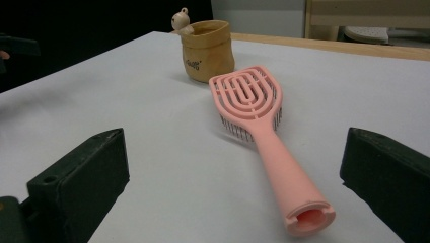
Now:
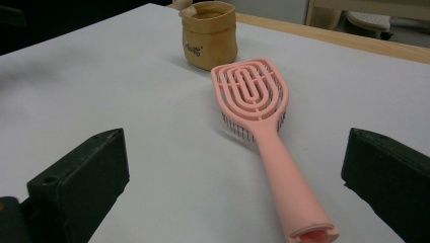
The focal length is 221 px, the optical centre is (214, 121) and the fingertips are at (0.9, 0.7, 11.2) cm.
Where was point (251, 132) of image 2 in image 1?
[248, 130]
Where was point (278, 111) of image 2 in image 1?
[273, 109]
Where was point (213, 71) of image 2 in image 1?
[211, 80]
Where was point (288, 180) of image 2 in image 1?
[284, 168]
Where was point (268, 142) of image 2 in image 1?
[265, 138]
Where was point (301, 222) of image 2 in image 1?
[297, 202]
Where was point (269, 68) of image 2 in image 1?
[263, 73]
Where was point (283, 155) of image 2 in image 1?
[279, 147]
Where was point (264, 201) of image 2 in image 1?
[264, 194]
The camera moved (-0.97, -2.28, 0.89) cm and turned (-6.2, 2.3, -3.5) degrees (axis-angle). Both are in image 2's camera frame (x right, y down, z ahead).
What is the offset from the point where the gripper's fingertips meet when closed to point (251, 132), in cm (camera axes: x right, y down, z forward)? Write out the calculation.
Match in image 1: (248, 130)
Lens distortion: small
Corrected for the turn = (248, 130) rotated by (6.2, -2.3, 3.5) degrees = (239, 108)
Parallax in y = 108 - 132 = -24 px
Pixels from centre = 108 - 121 = -13 px
Depth = (focal length × move down - pixels from centre × move ahead) / parallax = (221 × (-2.28) - (-13) × 0.89) / (-24) = (-503.88 - (-11.57)) / (-24) = -492.31 / (-24) = 20.5 cm
Right of the camera = (x - centre x) × depth / focal length = (251 - 214) × 20.5 / 221 = 3.4 cm
Down from the camera = (y - centre y) × depth / focal length = (132 - 121) × 20.5 / 221 = 1.0 cm
Offset = (right, down, depth) - fingertips = (3.4, 1.0, 20.5) - (0.9, 0.7, 11.2) = (2.5, 0.3, 9.3) cm
Between the fingers? no
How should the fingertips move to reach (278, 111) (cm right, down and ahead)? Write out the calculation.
Match in image 1: (273, 109)
Lens distortion: small
Corrected for the turn = (273, 109) rotated by (6.2, -2.3, 3.5) degrees = (266, 88)
Parallax in y = 88 - 111 = -23 px
Pixels from centre = 88 - 121 = -33 px
Depth = (focal length × move down - pixels from centre × move ahead) / parallax = (221 × (-2.28) - (-33) × 0.89) / (-23) = (-503.88 - (-29.37)) / (-23) = -474.51 / (-23) = 20.6 cm
Right of the camera = (x - centre x) × depth / focal length = (278 - 214) × 20.6 / 221 = 6.0 cm
Down from the camera = (y - centre y) × depth / focal length = (111 - 121) × 20.6 / 221 = -0.9 cm
Offset = (right, down, depth) - fingertips = (6.0, -0.9, 20.6) - (0.9, 0.7, 11.2) = (5.1, -1.6, 9.4) cm
Between the fingers? no
